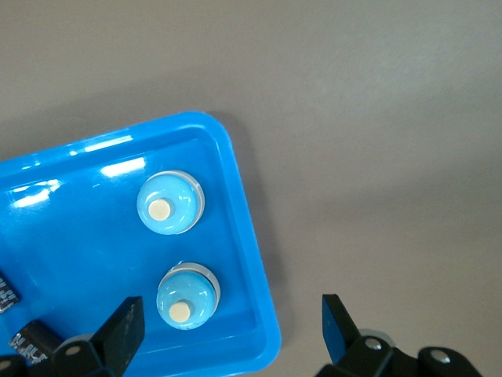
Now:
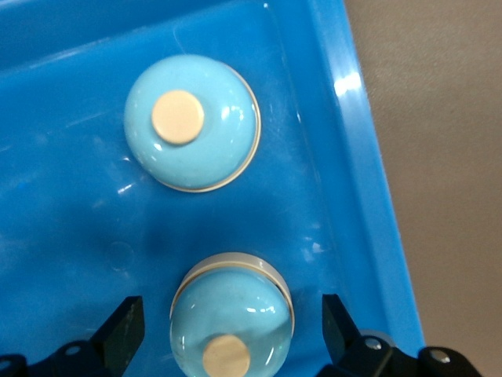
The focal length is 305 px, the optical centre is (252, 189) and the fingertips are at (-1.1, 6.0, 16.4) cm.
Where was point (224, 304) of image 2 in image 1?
[181, 287]
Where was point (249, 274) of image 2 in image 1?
[193, 274]
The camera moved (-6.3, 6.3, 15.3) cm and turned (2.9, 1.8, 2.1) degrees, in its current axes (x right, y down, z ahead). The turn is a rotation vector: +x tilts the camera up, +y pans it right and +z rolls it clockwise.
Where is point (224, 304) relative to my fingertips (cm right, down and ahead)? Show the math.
Same point in image 1: (181, 287)
Lens distortion: small
Without the rotation = (181, 287) rotated by (-2.9, -1.8, -2.1) degrees = (173, 308)
Shift in x = 173 - 224 = -51 px
Pixels from centre = 173 - 252 = -79 px
Depth = (focal length * move right - pixels from centre * move ahead) / shift = (305 * (-6.3) - (-79) * 15.3) / (-51) = (-1921.5 - (-1208.7)) / (-51) = -712.8 / (-51) = 14.0 cm
Right of the camera = (x - centre x) * depth / focal length = (224 - 252) * 14.0 / 305 = -1.3 cm
Down from the camera = (y - centre y) * depth / focal length = (304 - 189) * 14.0 / 305 = 5.3 cm
From the fingertips = (right, down, depth) - fingertips = (-1.3, 5.3, 14.0) - (-1.1, 6.0, 16.4) = (-0.2, -0.7, -2.4) cm
Would the fingertips close on that exact spot? maybe
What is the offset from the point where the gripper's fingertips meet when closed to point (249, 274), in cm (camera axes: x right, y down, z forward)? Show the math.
Same point in image 1: (193, 274)
Lens distortion: small
Without the rotation = (193, 274) rotated by (-2.9, -1.8, -2.1) degrees = (185, 294)
Shift in x = 185 - 249 = -64 px
Pixels from centre = 185 - 252 = -67 px
Depth = (focal length * move right - pixels from centre * move ahead) / shift = (305 * (-6.3) - (-67) * 15.3) / (-64) = (-1921.5 - (-1025.1)) / (-64) = -896.4 / (-64) = 14.0 cm
Right of the camera = (x - centre x) * depth / focal length = (249 - 252) * 14.0 / 305 = -0.1 cm
Down from the camera = (y - centre y) * depth / focal length = (274 - 189) * 14.0 / 305 = 3.9 cm
From the fingertips = (right, down, depth) - fingertips = (-0.1, 3.9, 14.0) - (-1.1, 6.0, 16.4) = (1.0, -2.1, -2.4) cm
Would the fingertips close on that exact spot? no
